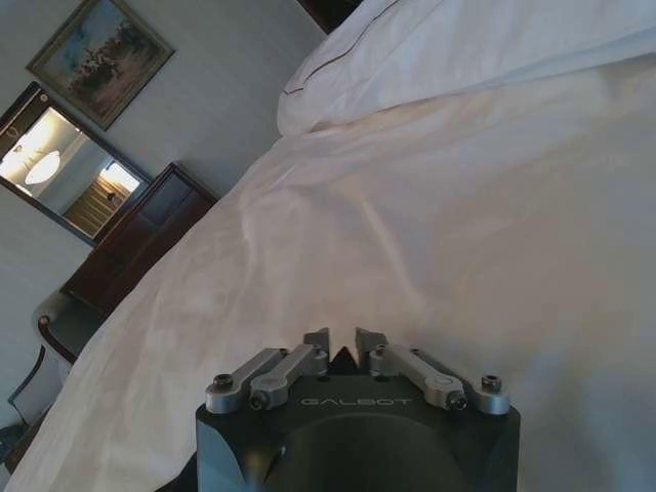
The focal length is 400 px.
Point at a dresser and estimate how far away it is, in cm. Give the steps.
Location: (174, 202)
Edges: (81, 300), (195, 180)
Apparent size = √((195 - 81)² + (300 - 180)²) = 166 px
True size ≈ 110.7 cm
Depth = focal length · true size / apparent size = 400 · 110.7 / 166 = 266.7 cm
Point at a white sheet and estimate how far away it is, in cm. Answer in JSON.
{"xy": [477, 226], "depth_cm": 25.1}
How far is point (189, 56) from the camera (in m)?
2.889
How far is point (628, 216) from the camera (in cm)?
18.3
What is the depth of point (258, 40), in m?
2.982
